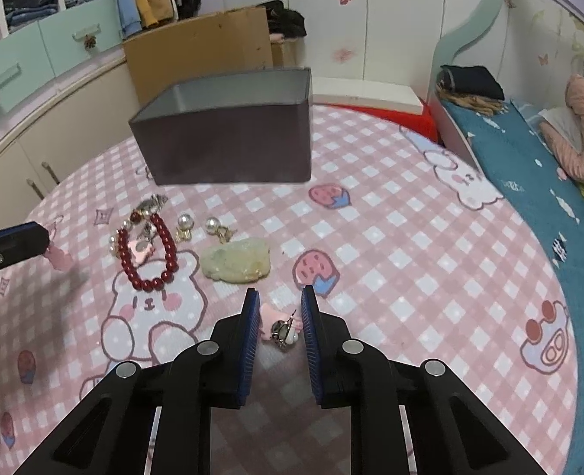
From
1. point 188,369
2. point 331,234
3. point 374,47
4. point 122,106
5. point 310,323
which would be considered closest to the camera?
point 188,369

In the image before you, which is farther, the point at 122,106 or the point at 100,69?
the point at 122,106

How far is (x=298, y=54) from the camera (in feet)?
4.007

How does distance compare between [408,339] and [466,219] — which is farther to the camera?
[466,219]

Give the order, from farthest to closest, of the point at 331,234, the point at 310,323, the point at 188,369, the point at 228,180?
the point at 228,180 > the point at 331,234 > the point at 310,323 > the point at 188,369

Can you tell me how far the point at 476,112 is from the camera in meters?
0.941

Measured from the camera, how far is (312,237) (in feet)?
0.573

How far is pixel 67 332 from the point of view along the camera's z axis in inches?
5.14

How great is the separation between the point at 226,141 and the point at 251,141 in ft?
0.063

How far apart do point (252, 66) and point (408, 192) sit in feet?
2.563

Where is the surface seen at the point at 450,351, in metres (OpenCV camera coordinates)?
(0.088, 0.062, 0.118)

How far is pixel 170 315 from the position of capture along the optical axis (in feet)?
0.467

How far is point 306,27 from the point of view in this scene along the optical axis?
108.4cm

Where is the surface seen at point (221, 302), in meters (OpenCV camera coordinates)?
(-0.041, 0.038, 0.148)

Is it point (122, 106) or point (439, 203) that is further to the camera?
point (122, 106)

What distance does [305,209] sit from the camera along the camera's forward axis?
19.1 centimetres

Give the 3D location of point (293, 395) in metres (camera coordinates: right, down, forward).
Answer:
(0.002, 0.076, 0.113)

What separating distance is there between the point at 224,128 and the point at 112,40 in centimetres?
105.8

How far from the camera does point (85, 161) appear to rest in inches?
25.49

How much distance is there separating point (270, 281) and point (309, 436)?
0.090 metres

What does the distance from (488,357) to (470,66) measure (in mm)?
1484

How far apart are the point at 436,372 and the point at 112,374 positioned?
96 millimetres

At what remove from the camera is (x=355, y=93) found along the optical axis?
111.3 centimetres
